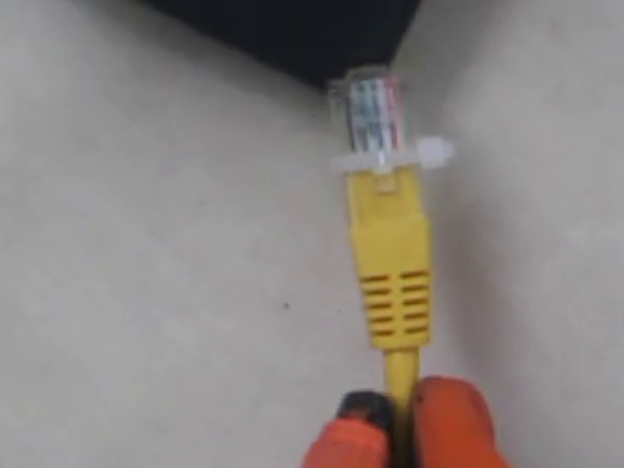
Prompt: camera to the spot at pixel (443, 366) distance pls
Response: 158 millimetres.

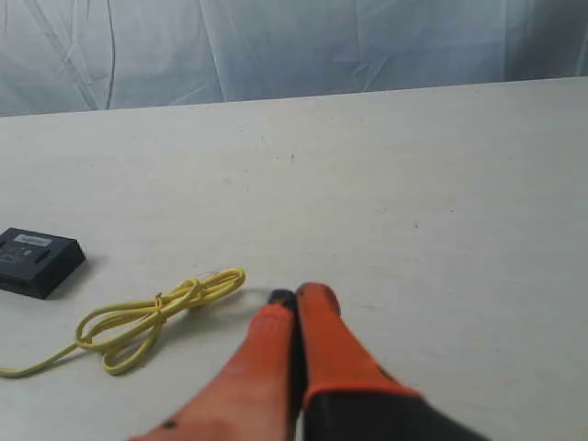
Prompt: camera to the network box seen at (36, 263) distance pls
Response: 388 millimetres.

